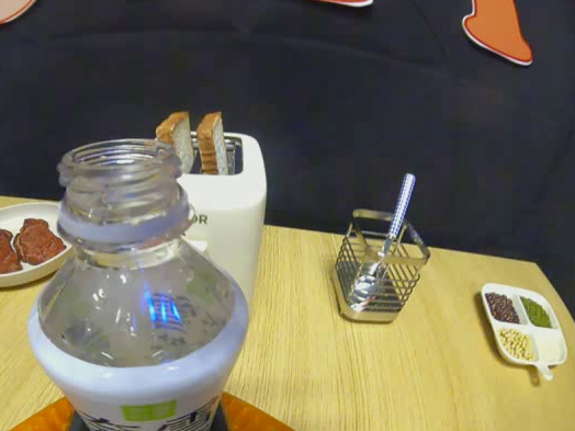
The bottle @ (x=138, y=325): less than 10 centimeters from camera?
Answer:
yes
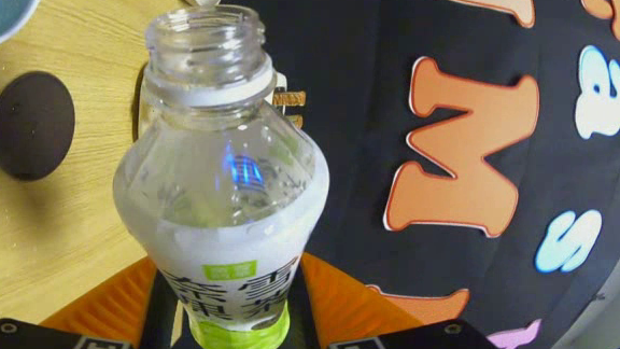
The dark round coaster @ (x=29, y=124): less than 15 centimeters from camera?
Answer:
no
